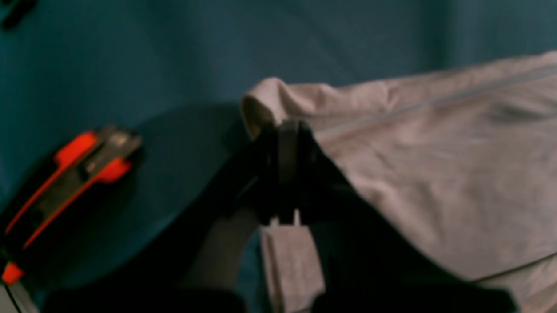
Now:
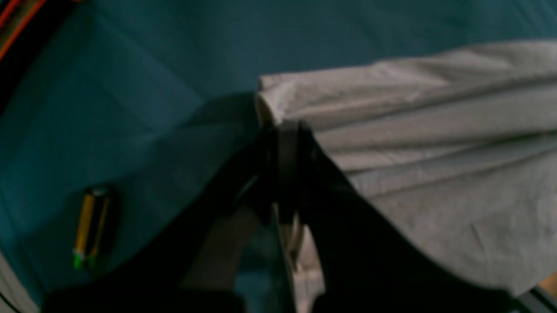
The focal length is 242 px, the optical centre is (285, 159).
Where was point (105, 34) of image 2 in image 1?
[141, 194]
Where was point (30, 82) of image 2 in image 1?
[82, 224]
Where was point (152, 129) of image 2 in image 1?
hidden
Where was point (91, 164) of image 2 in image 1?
hidden
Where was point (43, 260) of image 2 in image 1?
out of view
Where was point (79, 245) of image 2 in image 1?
out of view
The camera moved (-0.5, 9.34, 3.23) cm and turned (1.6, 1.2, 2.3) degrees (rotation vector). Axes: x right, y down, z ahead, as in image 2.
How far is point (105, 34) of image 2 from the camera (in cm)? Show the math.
Same point in image 1: (141, 194)
Lens distortion: small
With the camera's turn undone = (141, 194) rotated by (-1.6, -1.2, -2.3) degrees = (135, 207)
Parallax in y = 207 − 34 = 173 px
Pixels from centre = 207 − 159 = 48 px
Depth = (focal length × move down − pixels from centre × move ahead) / parallax = (242 × 9.34 − 48 × 3.23) / 173 = (2260.28 − 155.04) / 173 = 2105.24 / 173 = 12.2 cm
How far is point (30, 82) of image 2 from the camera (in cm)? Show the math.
Same point in image 1: (82, 224)
Lens distortion: small
With the camera's turn undone = (82, 224) rotated by (-1.6, -1.2, -2.3) degrees = (74, 241)
Parallax in y = 241 − 82 = 159 px
Pixels from centre = 241 − 159 = 82 px
Depth = (focal length × move down − pixels from centre × move ahead) / parallax = (242 × 9.34 − 82 × 3.23) / 159 = (2260.28 − 264.86) / 159 = 1995.42 / 159 = 12.5 cm
